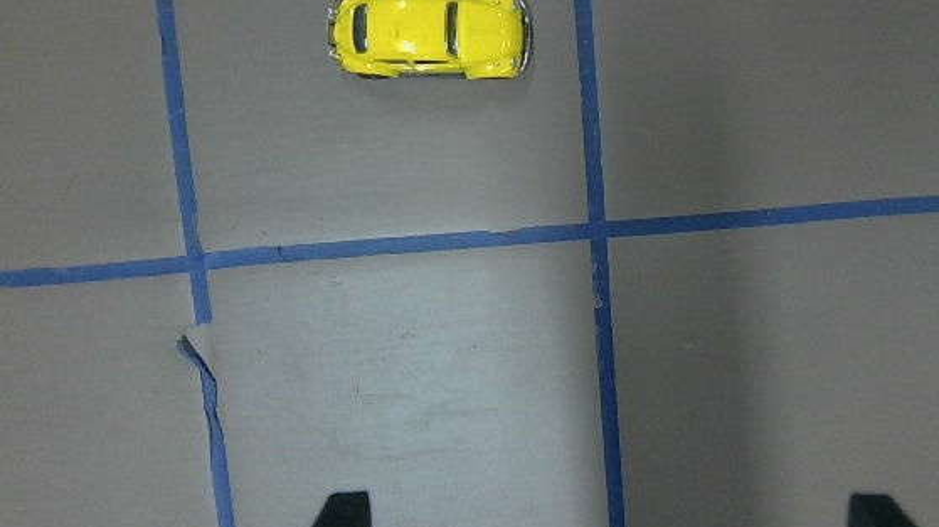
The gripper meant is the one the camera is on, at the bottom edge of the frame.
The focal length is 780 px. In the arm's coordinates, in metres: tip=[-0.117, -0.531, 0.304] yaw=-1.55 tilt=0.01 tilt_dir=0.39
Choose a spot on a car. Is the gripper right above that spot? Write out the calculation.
Car: at (387, 34)
Going straight down, the gripper lands at: (566, 279)
Gap right in the image ≈ -0.098 m
Gap up in the image ≈ 0.141 m
Image right, in the arm's axes = (cos(yaw), sin(yaw)) = (cos(-1.55), sin(-1.55)) = (0.021, -1.000)
Image up, in the arm's axes = (-sin(yaw), cos(yaw)) = (1.000, 0.021)
Move = gap right * image right + gap up * image up = -0.098 * (0.021, -1.000) + 0.141 * (1.000, 0.021) = (0.139, 0.101) m
Target = tip + move = (-0.117, -0.531) + (0.139, 0.101) = (0.022, -0.430) m
Distance to move = sqrt(0.139^2 + 0.101^2) = 0.172 m
Lined up (within 0.02 m)? 0.172 >= 0.02, so no
